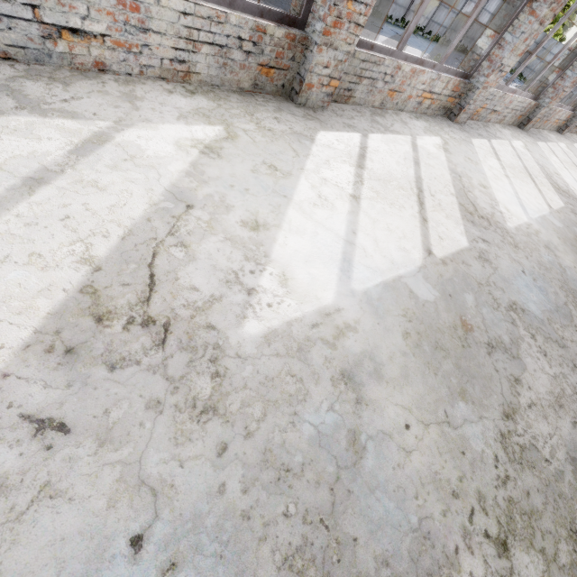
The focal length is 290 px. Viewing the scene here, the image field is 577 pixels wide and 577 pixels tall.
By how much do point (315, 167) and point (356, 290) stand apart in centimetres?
163

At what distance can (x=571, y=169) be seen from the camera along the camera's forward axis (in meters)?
8.34

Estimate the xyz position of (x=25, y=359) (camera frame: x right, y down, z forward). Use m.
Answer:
(-1.21, 0.32, 1.32)

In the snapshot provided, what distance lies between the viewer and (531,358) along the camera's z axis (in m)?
2.71

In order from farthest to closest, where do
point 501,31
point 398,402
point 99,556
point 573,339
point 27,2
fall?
1. point 501,31
2. point 573,339
3. point 27,2
4. point 398,402
5. point 99,556

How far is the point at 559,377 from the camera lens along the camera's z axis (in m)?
2.70

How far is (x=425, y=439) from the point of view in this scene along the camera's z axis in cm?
184

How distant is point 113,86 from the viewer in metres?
2.69

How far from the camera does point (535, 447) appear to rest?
2.12 m

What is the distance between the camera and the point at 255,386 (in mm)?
1635

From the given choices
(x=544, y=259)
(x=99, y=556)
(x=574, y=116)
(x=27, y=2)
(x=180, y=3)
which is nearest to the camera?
(x=99, y=556)

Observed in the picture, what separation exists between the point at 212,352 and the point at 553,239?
18.7 feet

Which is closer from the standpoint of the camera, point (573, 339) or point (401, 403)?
point (401, 403)

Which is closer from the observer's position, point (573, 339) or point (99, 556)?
point (99, 556)

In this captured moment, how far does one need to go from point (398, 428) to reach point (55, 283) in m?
2.16

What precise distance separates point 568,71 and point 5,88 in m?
12.1

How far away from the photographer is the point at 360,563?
1356 mm

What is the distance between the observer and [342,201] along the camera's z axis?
3016mm

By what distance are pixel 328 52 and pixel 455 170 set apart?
2.75m

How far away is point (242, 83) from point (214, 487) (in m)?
4.04

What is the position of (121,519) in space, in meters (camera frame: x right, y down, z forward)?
(-0.67, 0.92, 1.15)

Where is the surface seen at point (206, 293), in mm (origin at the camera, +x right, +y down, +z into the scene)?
(-528, 32, 1847)

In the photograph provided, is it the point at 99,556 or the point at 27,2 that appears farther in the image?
the point at 27,2
